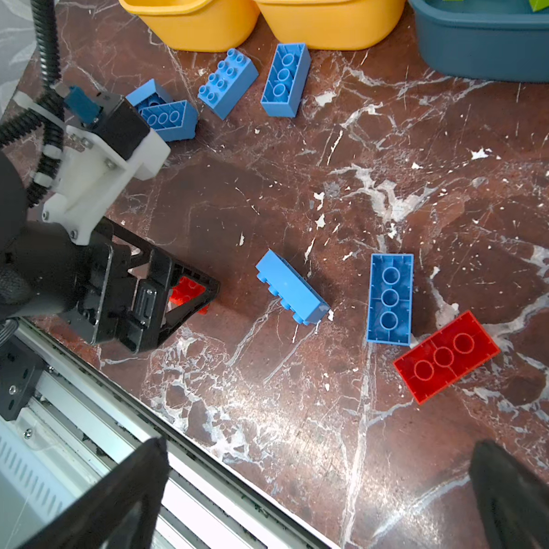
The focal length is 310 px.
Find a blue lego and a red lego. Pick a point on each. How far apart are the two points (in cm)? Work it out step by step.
Blue lego: pixel (287, 75), depth ≈ 31.2 cm
Red lego: pixel (461, 346), depth ≈ 21.5 cm
Offset in the image plane ≈ 26.8 cm
Depth offset = 31.2 − 21.5 = 9.7 cm
Straight-line distance = √(offset in the image plane² + depth offset²) = √(26.8² + 9.7²) = 28.5 cm
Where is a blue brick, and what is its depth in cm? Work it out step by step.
Position in the image: (388, 321)
Opposite edges: (369, 297), (412, 300)
Apparent size = √((412 − 369)² + (300 − 297)²) = 43 px
Real size ≈ 3.2 cm
Distance from the camera = focal length × real size ÷ apparent size = 310 × 3.2 ÷ 43 = 23.1 cm
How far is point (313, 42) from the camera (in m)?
0.311
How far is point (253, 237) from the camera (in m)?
0.307
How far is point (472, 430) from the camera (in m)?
0.219
